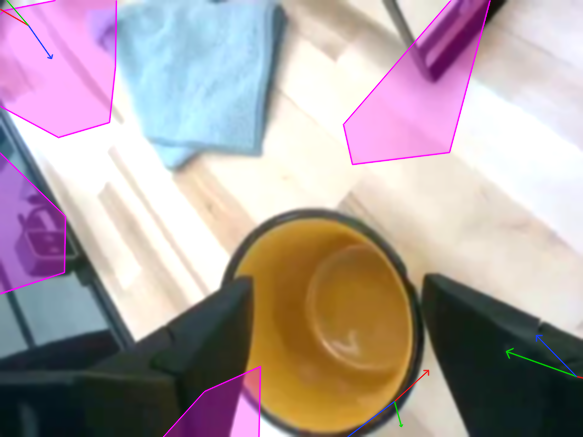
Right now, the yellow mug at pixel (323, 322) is 18.1 cm from the gripper tips.
